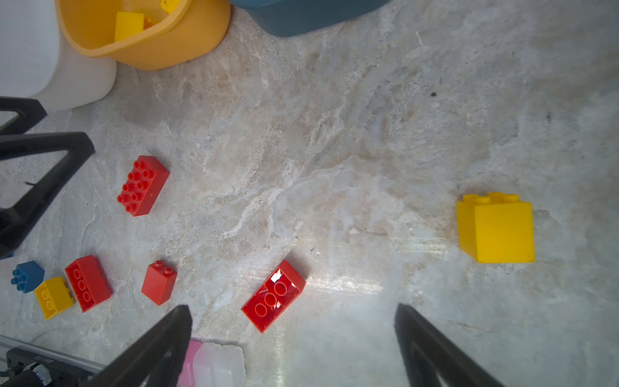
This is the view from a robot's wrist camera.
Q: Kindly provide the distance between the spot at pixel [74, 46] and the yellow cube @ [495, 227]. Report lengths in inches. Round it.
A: Around 15 inches, point to point.
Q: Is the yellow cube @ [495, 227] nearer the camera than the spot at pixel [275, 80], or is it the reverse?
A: The yellow cube @ [495, 227] is nearer the lens.
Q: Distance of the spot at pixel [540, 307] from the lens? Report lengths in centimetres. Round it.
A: Roughly 17 centimetres.
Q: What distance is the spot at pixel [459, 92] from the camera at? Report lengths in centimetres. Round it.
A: Close to 17 centimetres.
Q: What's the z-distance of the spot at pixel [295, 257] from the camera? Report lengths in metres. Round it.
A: Close to 0.23 metres.
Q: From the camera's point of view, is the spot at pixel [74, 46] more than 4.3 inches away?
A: Yep
